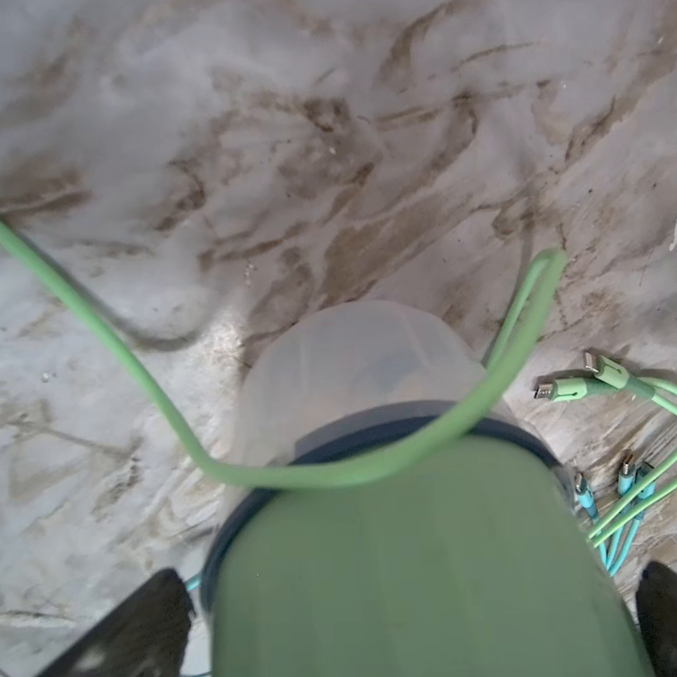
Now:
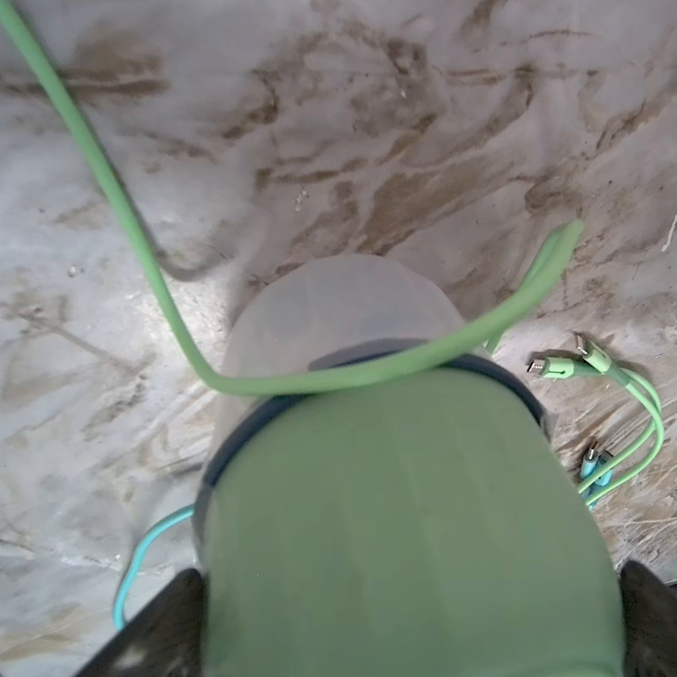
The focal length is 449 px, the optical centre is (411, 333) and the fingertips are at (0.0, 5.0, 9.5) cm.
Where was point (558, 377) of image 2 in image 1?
[572, 399]
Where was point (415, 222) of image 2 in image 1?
[376, 272]
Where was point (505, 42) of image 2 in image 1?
[434, 74]
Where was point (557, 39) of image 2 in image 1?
[494, 57]
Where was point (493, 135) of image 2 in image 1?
[441, 171]
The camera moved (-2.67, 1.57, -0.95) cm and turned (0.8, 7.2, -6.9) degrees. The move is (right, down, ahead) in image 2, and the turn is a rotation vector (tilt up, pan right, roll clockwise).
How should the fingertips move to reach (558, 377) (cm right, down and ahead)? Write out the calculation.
Match in image 1: (572, 399)
Lens distortion: small
Corrected for the turn = (572, 399) rotated by (-0.8, -7.2, 6.9) degrees = (502, 418)
Parallax in x = 502 - 558 = -56 px
Pixels from centre = 502 - 411 = 91 px
Depth = (focal length × move right - pixels from centre × move ahead) / parallax = (449 × (-2.67) - 91 × (-0.95)) / (-56) = (-1198.83 - (-86.45)) / (-56) = -1112.38 / (-56) = 19.9 cm
Right of the camera = (x - centre x) × depth / focal length = (558 - 411) × 19.9 / 449 = 6.5 cm
Down from the camera = (y - centre y) × depth / focal length = (377 - 333) × 19.9 / 449 = 2.0 cm
Offset = (right, down, depth) - fingertips = (6.5, 2.0, 19.9) - (0.0, 5.0, 9.5) = (6.5, -3.0, 10.4) cm
Is that point where the fingertips would close? no
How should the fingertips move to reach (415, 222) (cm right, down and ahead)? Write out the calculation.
Match in image 1: (376, 272)
Lens distortion: small
Corrected for the turn = (376, 272) rotated by (-0.8, -7.2, 6.9) degrees = (326, 270)
Parallax in x = 326 - 415 = -89 px
Pixels from centre = 326 - 411 = -85 px
Depth = (focal length × move right - pixels from centre × move ahead) / parallax = (449 × (-2.67) - (-85) × (-0.95)) / (-89) = (-1198.83 - 80.75) / (-89) = -1279.58 / (-89) = 14.4 cm
Right of the camera ≈ 0.1 cm
Down from the camera ≈ -3.3 cm
Offset = (right, down, depth) - fingertips = (0.1, -3.3, 14.4) - (0.0, 5.0, 9.5) = (0.1, -8.3, 4.9) cm
Is that point where the fingertips would close? no
